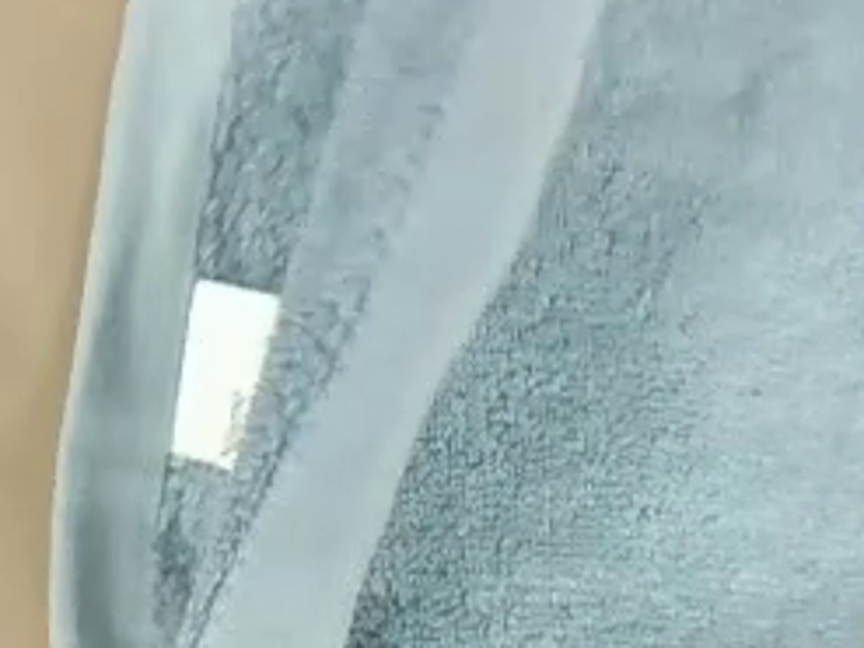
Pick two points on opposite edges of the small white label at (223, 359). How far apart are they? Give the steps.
Real span ≈ 3.0 cm
Endpoints: (201, 462), (239, 287)
Span in pixels = √((239 - 201)² + (462 - 287)²) = 179 px
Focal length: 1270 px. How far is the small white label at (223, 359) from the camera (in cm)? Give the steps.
Depth = focal length · real span / span in pixels = 1270 · 3.0 / 179 = 21.3 cm
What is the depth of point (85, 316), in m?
0.21
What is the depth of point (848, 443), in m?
0.21
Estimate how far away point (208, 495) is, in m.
0.22
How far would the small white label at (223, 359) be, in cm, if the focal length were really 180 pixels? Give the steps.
Depth = focal length · real span / span in pixels = 180 · 3.0 / 179 = 3.0 cm
